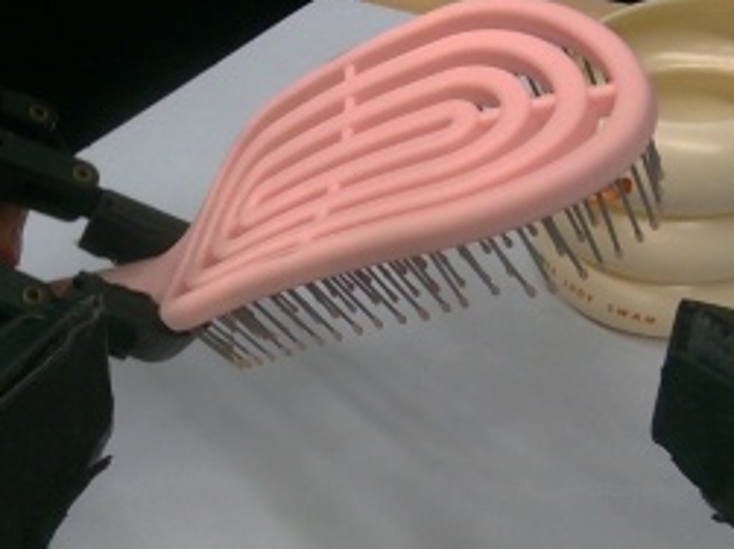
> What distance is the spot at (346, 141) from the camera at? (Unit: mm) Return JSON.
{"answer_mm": 136}
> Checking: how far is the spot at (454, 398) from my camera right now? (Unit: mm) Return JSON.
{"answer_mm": 260}
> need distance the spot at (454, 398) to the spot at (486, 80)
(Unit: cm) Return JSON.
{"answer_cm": 16.4}
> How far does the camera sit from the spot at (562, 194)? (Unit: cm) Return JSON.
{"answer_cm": 10.3}
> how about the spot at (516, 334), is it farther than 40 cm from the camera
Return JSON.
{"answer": false}
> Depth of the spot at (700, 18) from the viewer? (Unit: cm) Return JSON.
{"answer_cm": 24.7}
